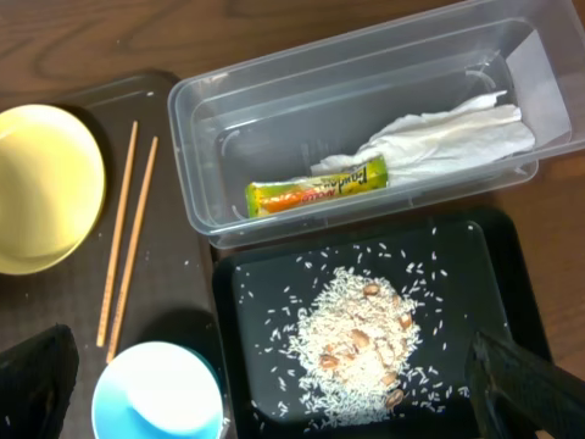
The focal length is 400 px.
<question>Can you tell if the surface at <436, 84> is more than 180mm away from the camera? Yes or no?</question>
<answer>yes</answer>
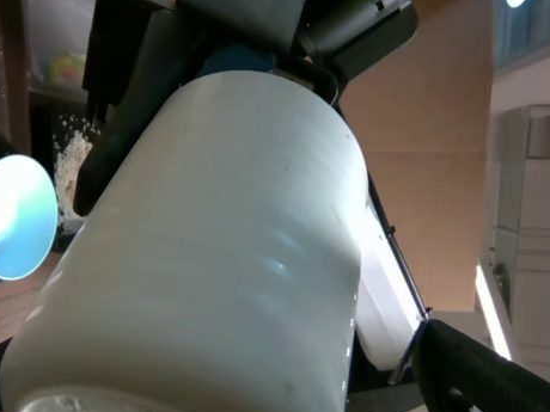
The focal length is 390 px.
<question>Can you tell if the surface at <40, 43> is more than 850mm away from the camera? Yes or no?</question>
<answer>no</answer>
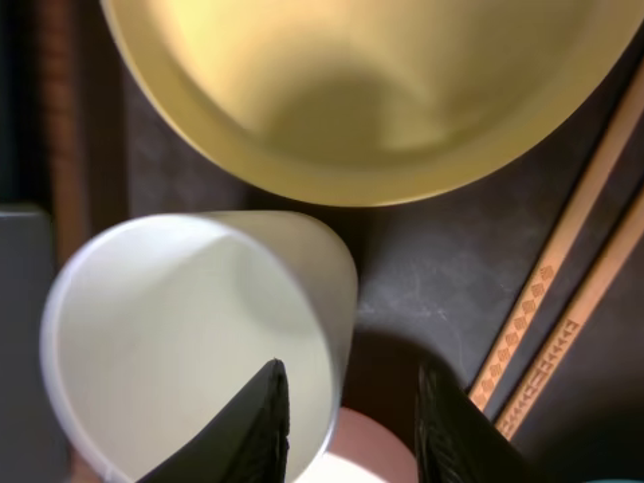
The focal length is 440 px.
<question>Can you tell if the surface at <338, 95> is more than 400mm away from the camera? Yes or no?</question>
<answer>no</answer>
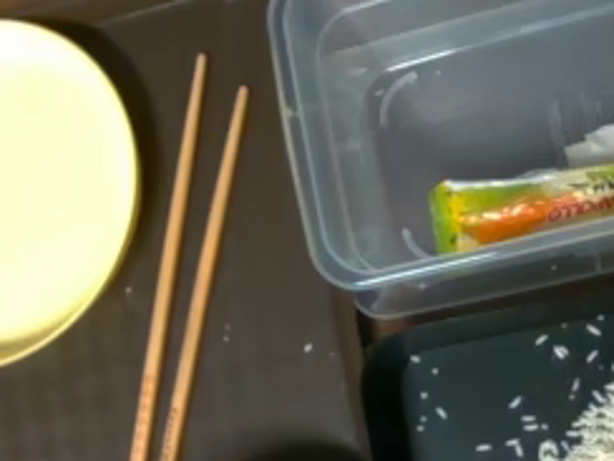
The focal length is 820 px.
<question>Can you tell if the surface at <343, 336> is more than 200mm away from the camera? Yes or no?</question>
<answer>yes</answer>
